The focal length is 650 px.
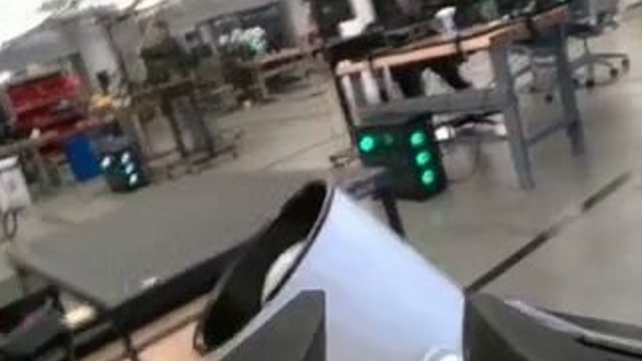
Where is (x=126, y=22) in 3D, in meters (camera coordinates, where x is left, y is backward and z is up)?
(1.486, -5.076, 1.204)

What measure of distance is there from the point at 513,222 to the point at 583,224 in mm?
331

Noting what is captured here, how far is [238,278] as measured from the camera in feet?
1.193

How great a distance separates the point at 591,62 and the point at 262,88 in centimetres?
265.2

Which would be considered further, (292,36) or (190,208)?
(292,36)

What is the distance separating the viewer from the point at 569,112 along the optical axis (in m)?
3.579

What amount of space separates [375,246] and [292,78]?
498.3 centimetres

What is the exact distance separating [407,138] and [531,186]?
70.6 centimetres

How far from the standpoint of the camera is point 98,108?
16.674 ft

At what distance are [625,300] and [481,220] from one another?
1.059 meters

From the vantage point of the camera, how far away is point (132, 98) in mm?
5145

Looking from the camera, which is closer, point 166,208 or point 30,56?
point 166,208

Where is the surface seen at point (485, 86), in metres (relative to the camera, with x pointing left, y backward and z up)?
(-0.858, -3.373, 0.486)

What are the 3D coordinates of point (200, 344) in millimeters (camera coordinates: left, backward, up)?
(60, -323, -82)

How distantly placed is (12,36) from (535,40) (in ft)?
12.098

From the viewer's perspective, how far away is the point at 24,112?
16.176 ft

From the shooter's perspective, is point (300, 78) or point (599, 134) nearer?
point (599, 134)

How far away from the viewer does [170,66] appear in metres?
5.161

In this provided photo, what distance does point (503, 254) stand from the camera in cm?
262.9

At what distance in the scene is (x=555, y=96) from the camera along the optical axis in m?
3.997

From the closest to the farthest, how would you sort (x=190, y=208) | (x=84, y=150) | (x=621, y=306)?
(x=190, y=208), (x=621, y=306), (x=84, y=150)

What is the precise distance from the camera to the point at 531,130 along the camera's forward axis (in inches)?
139.63

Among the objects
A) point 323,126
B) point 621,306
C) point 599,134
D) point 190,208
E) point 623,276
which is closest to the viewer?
point 190,208
